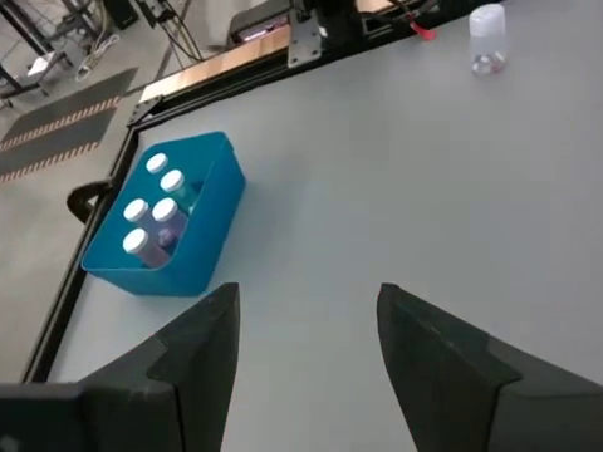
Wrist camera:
[request] Starting at the white-capped bottle at pixel (x=496, y=50) in the picture, which direction, right or left, leads horizontally to the white cap at pixel (x=163, y=211)?
[reply] left
[request] Reading this image like a line of Arabic text, which would you reach first, the white cap at pixel (x=163, y=211) or the white-capped bottle at pixel (x=496, y=50)?
[reply] the white-capped bottle
[request] Would the teal bin at pixel (x=200, y=155) be cut away before the middle if you cropped the photo bit by bit from its left side?
[reply] yes
